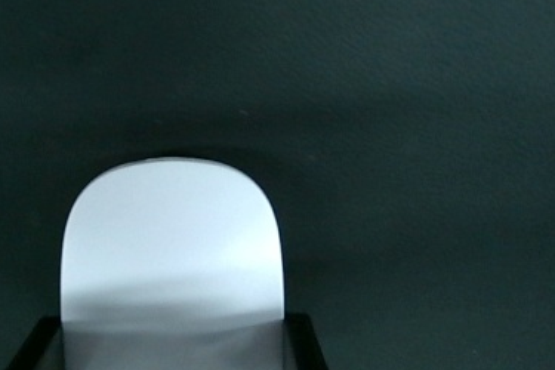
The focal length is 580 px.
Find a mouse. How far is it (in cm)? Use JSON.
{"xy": [172, 307], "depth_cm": 15.2}
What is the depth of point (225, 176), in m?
0.150
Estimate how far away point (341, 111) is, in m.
0.159
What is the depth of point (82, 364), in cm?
15.3
